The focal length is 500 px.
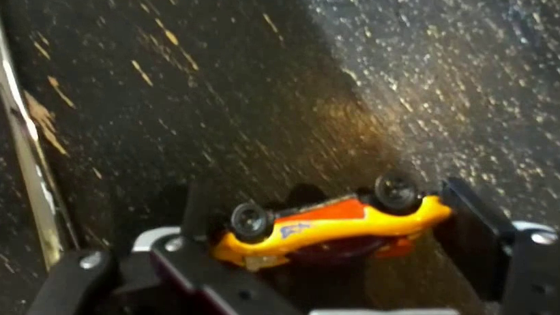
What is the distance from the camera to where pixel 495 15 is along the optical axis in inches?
8.10

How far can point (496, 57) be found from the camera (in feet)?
0.674

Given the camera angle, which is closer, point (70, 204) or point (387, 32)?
point (70, 204)

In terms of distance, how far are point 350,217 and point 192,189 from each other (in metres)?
0.048

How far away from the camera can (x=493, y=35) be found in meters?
0.205

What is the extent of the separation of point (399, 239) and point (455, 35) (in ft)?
0.296

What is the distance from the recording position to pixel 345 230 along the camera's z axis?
14.8 cm

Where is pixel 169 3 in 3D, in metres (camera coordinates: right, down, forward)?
(-0.038, -0.053, 0.167)

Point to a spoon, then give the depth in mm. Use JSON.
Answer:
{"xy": [19, 114], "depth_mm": 146}

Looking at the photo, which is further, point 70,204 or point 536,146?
point 536,146

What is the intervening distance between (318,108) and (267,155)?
0.025 metres

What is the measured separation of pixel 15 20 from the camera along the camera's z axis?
0.500 ft

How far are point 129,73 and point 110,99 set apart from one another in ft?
0.034

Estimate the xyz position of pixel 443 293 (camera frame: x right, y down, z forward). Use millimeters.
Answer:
(61, 52, 198)

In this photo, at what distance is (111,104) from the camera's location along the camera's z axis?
161mm

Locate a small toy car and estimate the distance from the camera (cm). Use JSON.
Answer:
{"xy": [326, 232], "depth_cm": 14.8}

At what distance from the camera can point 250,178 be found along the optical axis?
6.92 inches

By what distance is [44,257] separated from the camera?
0.153m

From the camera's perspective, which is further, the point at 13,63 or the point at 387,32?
the point at 387,32
